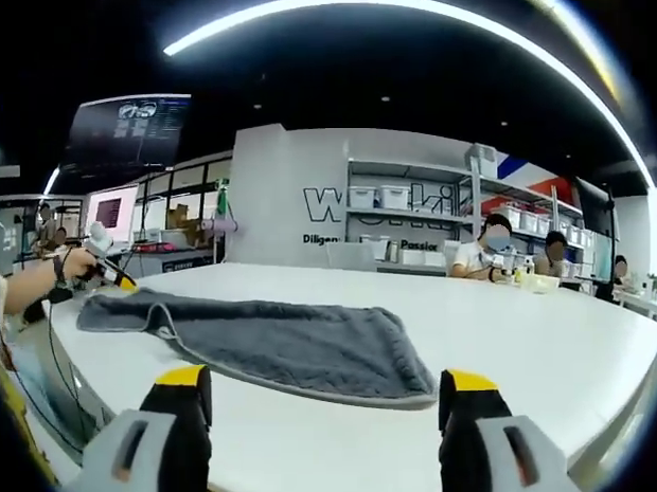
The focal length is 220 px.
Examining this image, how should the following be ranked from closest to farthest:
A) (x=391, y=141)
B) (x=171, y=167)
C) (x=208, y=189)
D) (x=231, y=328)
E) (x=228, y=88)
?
(x=231, y=328)
(x=171, y=167)
(x=228, y=88)
(x=391, y=141)
(x=208, y=189)

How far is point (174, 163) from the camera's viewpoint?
66.1 centimetres

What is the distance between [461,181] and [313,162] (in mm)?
2008

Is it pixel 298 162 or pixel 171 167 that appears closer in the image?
pixel 171 167

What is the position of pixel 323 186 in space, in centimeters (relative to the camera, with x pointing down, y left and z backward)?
(-79.9, 6.3, -292.7)

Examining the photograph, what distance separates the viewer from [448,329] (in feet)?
1.29

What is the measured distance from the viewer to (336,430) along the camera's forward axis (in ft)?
0.49

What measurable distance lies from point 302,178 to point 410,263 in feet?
5.89

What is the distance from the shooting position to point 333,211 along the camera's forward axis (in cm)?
291.8

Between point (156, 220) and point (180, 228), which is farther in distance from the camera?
point (156, 220)

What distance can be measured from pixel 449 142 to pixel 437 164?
490 millimetres

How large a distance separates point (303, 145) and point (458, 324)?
3.06 meters

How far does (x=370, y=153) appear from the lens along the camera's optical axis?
112.18 inches

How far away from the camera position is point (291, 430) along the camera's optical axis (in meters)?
0.15

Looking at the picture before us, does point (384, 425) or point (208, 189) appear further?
point (208, 189)

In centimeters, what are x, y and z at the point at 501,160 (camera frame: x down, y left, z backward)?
(-147.5, -278.7, -261.3)

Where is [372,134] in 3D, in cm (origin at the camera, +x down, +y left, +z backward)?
(-158.8, -61.7, -284.3)

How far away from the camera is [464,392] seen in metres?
0.07

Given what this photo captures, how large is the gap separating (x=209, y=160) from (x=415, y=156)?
3597mm

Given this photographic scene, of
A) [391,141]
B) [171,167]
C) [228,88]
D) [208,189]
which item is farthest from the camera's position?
[208,189]

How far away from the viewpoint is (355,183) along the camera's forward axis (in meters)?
2.85

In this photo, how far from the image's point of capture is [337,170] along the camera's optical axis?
9.532 ft

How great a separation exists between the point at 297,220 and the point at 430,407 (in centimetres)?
289.0
